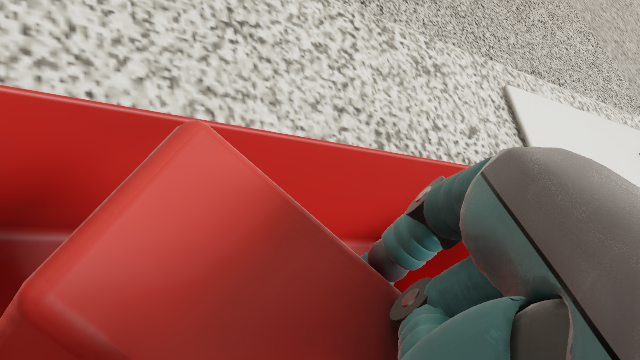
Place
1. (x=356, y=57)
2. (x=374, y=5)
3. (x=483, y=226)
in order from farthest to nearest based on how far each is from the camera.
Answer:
(x=374, y=5), (x=356, y=57), (x=483, y=226)

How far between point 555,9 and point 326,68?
382.3 cm

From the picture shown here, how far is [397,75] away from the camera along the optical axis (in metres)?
0.542

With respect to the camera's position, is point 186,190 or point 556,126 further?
point 556,126

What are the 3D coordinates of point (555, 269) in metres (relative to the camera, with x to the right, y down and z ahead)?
(0.034, 0.013, 0.084)

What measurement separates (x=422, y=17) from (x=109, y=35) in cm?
237.7

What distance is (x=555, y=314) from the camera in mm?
79

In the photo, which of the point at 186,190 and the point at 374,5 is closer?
the point at 186,190

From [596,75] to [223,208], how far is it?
159.92 inches

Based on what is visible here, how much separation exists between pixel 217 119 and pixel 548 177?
297 millimetres

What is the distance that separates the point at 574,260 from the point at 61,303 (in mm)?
96

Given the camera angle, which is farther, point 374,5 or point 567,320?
point 374,5

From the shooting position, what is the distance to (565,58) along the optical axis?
11.523 feet

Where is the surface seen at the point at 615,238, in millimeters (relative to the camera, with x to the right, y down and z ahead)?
(40, 8, 80)

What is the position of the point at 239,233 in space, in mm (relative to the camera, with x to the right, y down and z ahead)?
(-21, 14, 150)

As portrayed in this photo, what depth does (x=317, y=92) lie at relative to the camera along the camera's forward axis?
17.96 inches

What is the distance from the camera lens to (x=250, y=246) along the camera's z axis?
0.492 ft

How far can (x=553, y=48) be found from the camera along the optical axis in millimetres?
3460

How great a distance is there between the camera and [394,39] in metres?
0.569

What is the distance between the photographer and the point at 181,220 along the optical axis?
0.142m

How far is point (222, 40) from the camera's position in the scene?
16.36 inches

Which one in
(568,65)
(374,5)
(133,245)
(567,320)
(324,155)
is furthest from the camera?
(568,65)

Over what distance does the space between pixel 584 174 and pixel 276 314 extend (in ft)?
0.259
